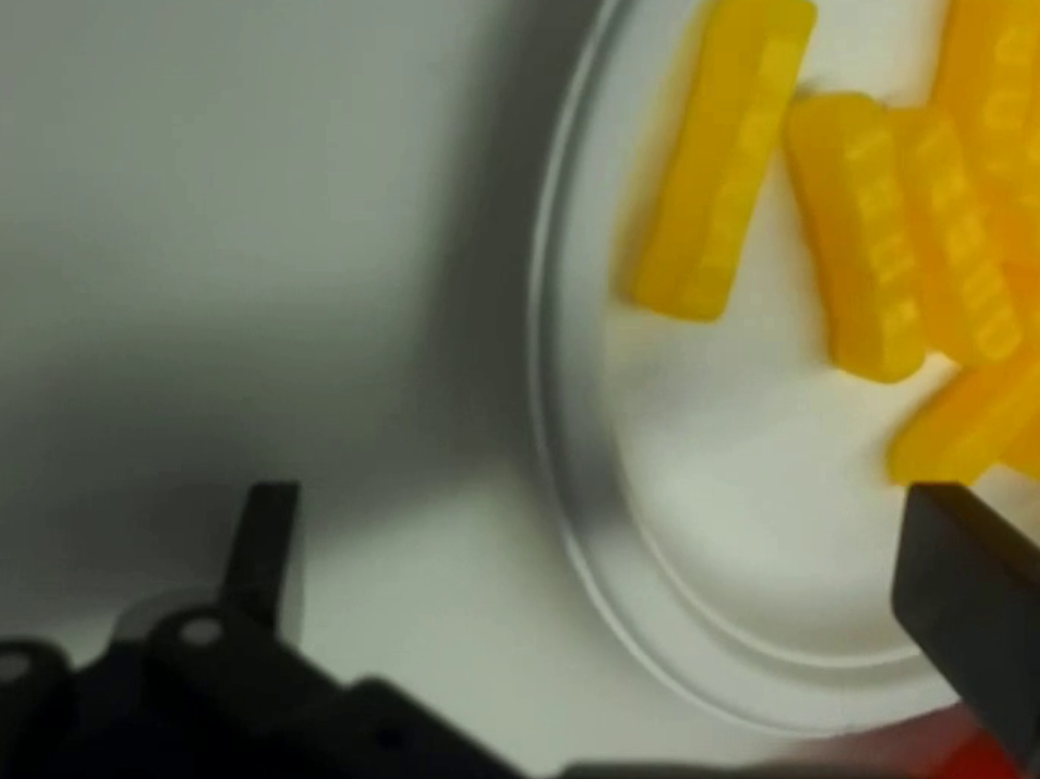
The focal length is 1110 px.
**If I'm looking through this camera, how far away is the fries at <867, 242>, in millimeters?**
187

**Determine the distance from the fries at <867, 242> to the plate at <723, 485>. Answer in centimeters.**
5.1

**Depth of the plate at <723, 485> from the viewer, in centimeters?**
20.7

